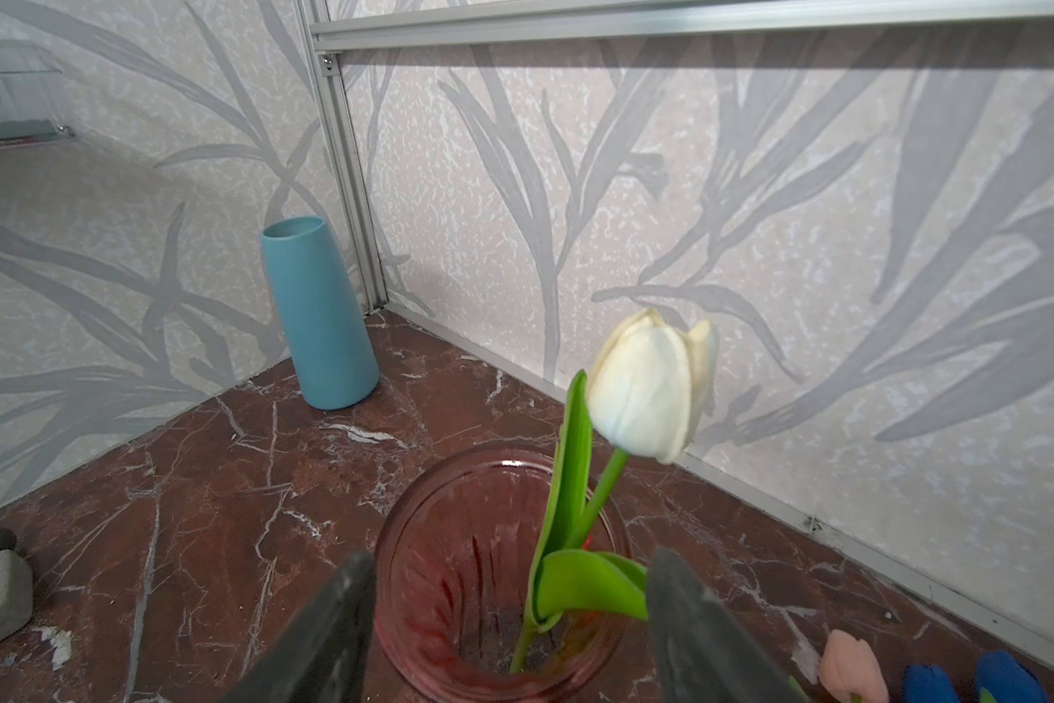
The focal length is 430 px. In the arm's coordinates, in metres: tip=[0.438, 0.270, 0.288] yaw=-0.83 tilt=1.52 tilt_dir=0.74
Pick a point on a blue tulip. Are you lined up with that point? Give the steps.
Blue tulip: pixel (1006, 680)
Spot straight below the gripper: below the image
Gap right in the image: about 0.310 m
Gap up in the image: about 0.073 m
Image right, in the arm's axes = (cos(yaw), sin(yaw)) = (cos(-0.83), sin(-0.83)) = (0.675, -0.738)
Image up, in the arm's axes = (-sin(yaw), cos(yaw)) = (0.738, 0.675)
Move = gap right * image right + gap up * image up = 0.310 * (0.675, -0.738) + 0.073 * (0.738, 0.675) = (0.263, -0.180) m
New position = tip + move = (0.438, 0.270) + (0.263, -0.180) = (0.701, 0.090) m
Length of the move = sqrt(0.263^2 + (-0.180)^2) = 0.319 m
Lined up (within 0.02 m)? 0.319 >= 0.02, so no
